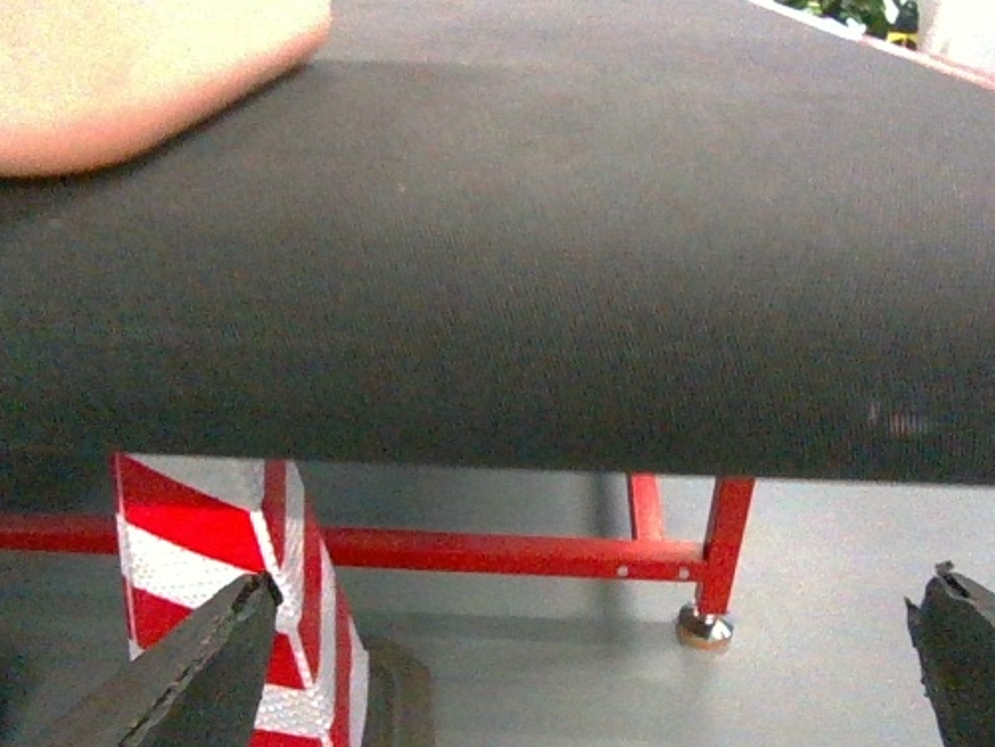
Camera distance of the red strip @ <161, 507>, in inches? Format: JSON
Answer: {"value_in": 25.2}
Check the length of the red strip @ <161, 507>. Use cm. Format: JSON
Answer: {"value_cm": 12.0}
